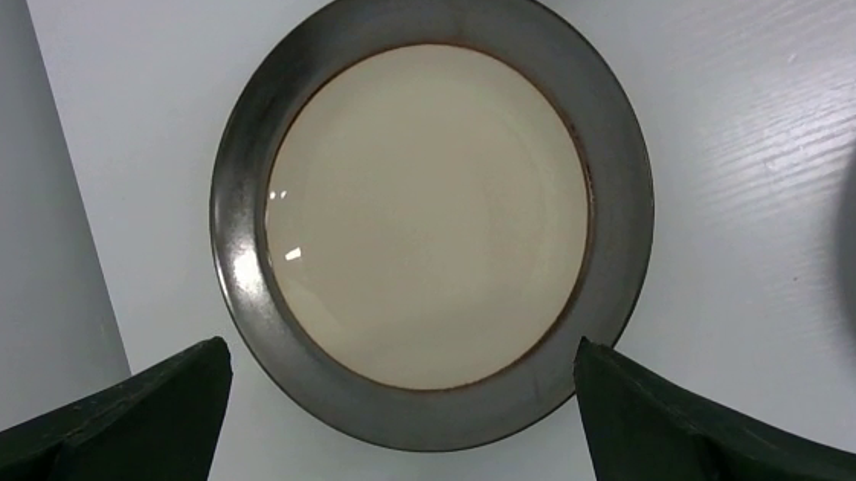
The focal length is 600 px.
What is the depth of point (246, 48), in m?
0.338
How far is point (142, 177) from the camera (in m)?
0.371
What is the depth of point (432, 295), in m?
0.304
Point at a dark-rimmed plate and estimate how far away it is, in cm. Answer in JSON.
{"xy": [463, 12], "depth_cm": 27.2}
